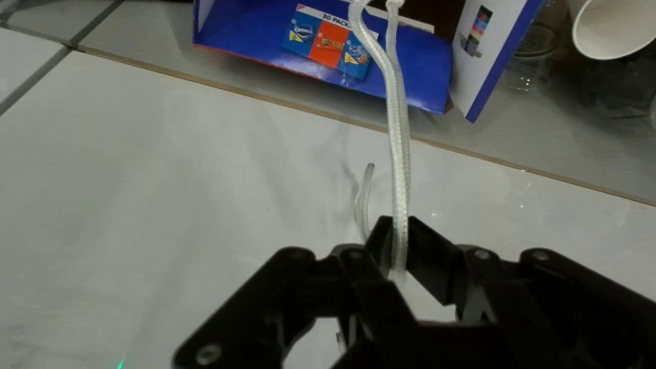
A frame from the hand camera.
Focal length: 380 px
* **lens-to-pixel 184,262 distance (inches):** 9
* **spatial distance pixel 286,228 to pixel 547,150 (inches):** 13
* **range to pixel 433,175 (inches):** 14
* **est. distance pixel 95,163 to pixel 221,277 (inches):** 5
